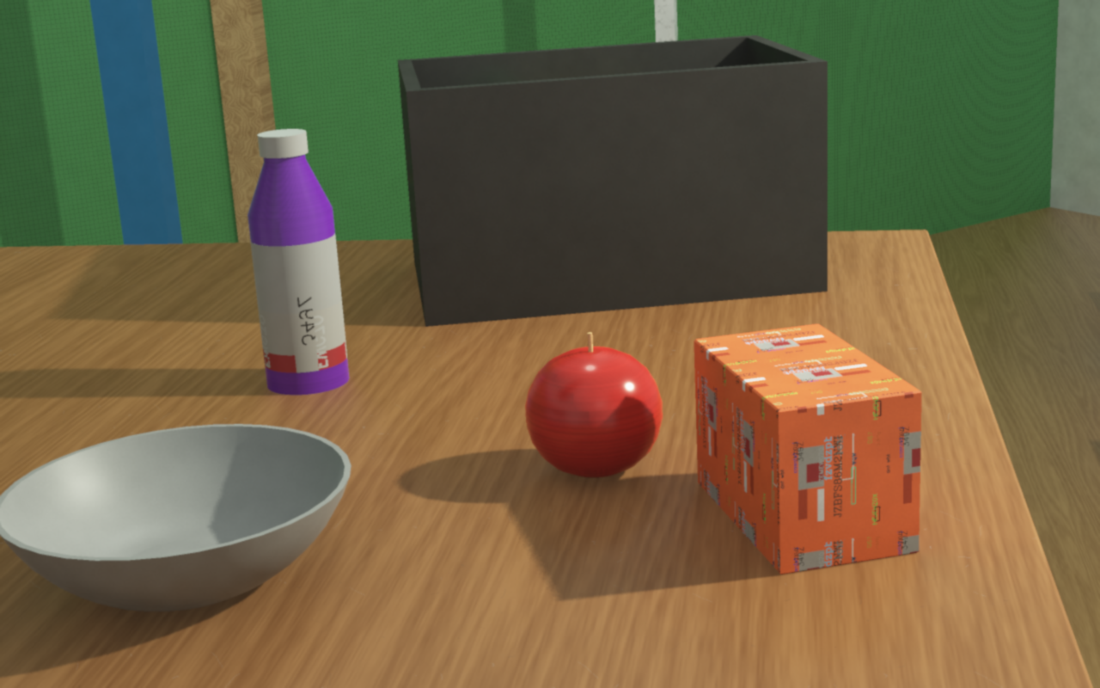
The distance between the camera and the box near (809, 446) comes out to 676 mm.
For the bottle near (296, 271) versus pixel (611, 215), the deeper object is pixel (611, 215).
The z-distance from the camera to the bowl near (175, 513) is 770 mm.
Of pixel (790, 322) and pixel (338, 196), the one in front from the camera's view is pixel (790, 322).
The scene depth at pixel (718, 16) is 4285 mm.
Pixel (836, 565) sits 697 mm from the camera.
